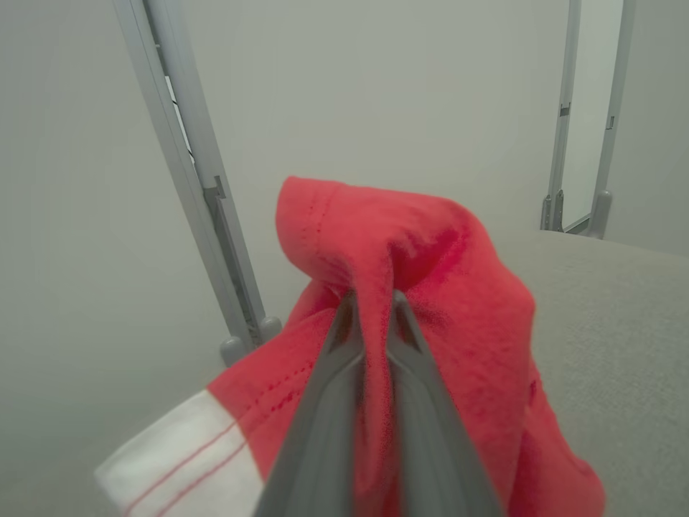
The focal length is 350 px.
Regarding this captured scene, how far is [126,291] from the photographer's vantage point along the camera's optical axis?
0.503m

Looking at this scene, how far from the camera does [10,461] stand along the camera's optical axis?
0.474 m

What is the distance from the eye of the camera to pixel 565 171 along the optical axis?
1006mm

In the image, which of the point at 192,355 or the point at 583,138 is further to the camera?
the point at 583,138

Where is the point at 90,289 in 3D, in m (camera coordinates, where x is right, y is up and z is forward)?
(-0.322, -0.040, 0.477)

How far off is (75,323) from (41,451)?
0.604ft

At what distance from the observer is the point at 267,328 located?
0.647 meters

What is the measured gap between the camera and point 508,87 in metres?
0.800

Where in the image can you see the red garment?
[423, 286]

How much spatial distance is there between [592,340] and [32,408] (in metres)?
0.650

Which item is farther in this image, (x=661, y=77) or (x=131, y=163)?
(x=661, y=77)

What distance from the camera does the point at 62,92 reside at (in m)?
0.407

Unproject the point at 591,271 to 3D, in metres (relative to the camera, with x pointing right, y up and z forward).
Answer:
(0.292, -0.016, 0.392)

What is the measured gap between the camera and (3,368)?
44.5cm

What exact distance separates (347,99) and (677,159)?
822 mm

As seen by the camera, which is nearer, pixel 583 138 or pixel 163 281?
pixel 163 281

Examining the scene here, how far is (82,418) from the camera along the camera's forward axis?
0.512 metres

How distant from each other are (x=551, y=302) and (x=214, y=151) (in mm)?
481
